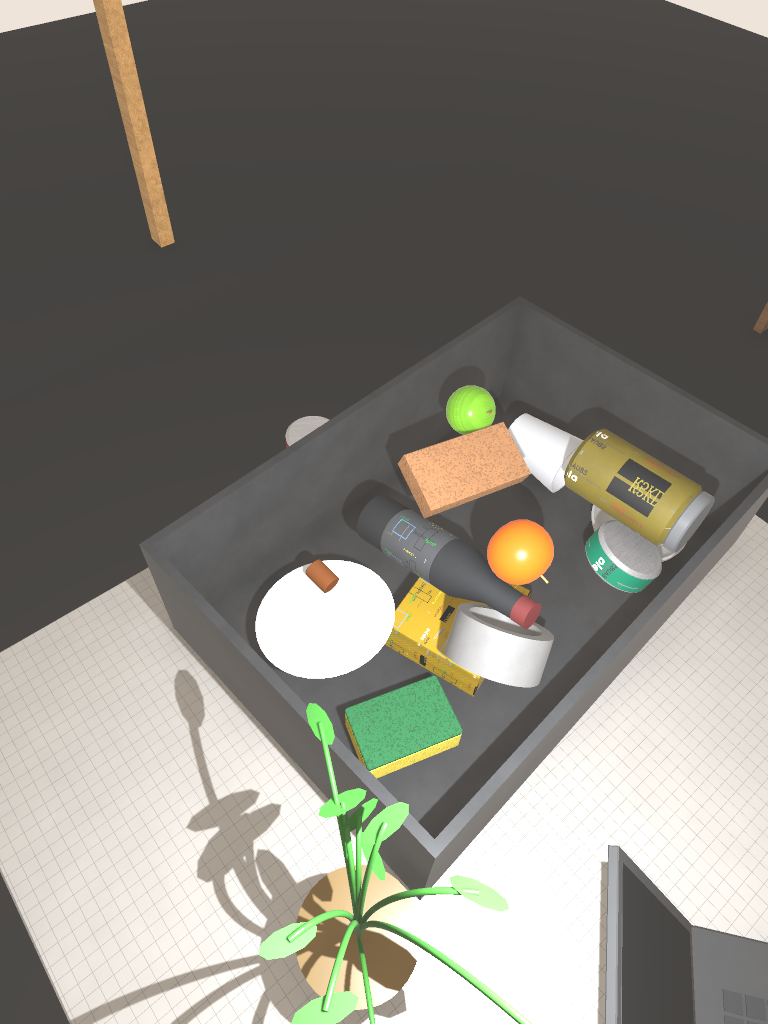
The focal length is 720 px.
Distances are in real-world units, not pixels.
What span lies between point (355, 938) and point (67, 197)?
316.1 cm

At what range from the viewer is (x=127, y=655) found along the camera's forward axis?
824 millimetres

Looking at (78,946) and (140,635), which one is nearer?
(78,946)

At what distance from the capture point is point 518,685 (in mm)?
687

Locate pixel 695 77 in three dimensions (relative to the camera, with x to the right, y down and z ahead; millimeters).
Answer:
(1677, -2339, 3882)

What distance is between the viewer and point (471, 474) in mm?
832

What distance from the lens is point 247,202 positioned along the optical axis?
2.98 meters

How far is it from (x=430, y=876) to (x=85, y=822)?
35.1 cm

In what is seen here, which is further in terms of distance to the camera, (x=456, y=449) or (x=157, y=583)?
(x=456, y=449)

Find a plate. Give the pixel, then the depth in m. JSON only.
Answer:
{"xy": [325, 621], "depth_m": 0.823}

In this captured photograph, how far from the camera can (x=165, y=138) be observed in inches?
129.77

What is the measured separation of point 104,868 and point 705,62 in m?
4.83

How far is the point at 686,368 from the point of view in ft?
7.93

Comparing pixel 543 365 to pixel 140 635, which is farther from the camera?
pixel 543 365

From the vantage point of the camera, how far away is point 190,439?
215.6 centimetres

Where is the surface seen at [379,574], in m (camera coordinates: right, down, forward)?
(-0.006, 0.078, 0.897)

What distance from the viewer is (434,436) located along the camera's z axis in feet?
3.36

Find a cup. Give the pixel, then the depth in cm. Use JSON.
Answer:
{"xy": [544, 449], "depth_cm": 94.3}

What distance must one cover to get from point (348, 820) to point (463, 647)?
0.24 metres
